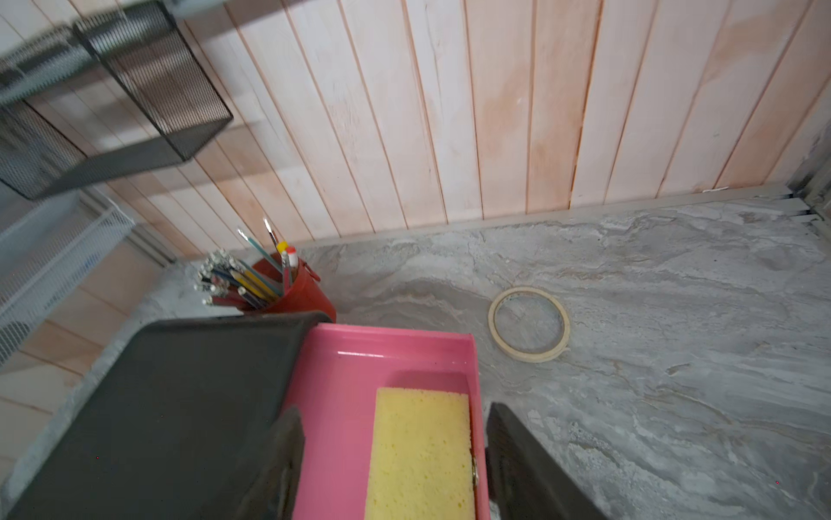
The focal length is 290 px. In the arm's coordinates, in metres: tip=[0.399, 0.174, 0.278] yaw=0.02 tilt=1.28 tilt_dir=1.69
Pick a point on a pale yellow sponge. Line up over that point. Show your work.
Pale yellow sponge: at (420, 486)
Where the gripper would land: (464, 496)
Offset right in the picture: about -0.027 m
Offset up in the picture: about 0.005 m
Picture right, in the arm's axes = (cos(yaw), sin(yaw)) = (cos(0.02), sin(0.02)) = (1.000, 0.020)
Picture up, in the arm's axes = (-sin(yaw), cos(yaw)) = (-0.020, 1.000)
Move = offset right * picture right + offset up * picture up = -0.027 * (1.000, 0.020) + 0.005 * (-0.020, 1.000) = (-0.027, 0.004) m
Goal = tip + move = (0.399, 0.174) + (-0.027, 0.004) = (0.372, 0.178) m
Length of the move = sqrt((-0.027)^2 + 0.004^2) = 0.027 m
Lined up to begin with (within 0.02 m)? 0.027 >= 0.02, so no
